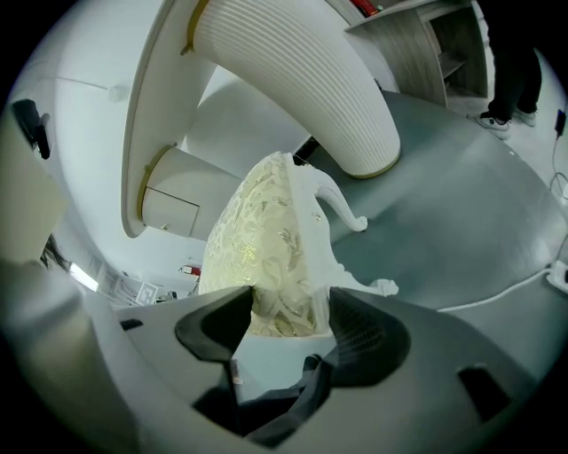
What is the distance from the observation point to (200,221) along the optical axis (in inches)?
21.29

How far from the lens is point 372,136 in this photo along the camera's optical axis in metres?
0.368

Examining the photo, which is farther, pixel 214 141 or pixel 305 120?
pixel 214 141

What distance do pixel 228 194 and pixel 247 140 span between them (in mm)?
437

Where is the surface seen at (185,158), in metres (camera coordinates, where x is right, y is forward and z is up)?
(-0.426, 0.457, 0.281)

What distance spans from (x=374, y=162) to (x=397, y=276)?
0.409 m

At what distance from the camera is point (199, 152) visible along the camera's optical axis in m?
0.740

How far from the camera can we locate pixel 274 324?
0.094 m

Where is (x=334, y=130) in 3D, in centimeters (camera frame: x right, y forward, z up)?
(16.5, 38.8, 31.9)

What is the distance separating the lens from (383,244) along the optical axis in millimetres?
370

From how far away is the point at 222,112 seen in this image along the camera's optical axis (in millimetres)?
597

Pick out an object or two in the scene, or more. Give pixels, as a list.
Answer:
- floor cable (499, 295)

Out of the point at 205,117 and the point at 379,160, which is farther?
the point at 205,117

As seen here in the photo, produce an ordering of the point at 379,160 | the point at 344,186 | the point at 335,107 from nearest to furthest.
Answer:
the point at 335,107 → the point at 379,160 → the point at 344,186

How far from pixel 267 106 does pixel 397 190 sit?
30.69 inches

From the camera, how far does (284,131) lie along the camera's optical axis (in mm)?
756

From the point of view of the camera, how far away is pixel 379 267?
356 millimetres

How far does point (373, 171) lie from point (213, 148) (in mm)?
918
